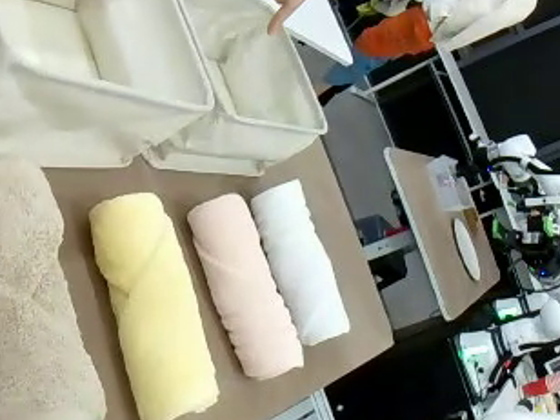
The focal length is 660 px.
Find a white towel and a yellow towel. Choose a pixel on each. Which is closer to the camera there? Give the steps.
White towel: at (300, 266), depth ~ 86.9 cm
Yellow towel: at (135, 242), depth ~ 58.7 cm
Compare the depths: 58.7 < 86.9
Closer to the camera: yellow towel
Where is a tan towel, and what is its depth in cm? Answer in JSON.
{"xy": [33, 375], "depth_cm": 42.3}
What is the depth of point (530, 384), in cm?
251.0
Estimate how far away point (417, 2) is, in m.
2.948
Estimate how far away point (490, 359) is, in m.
2.061
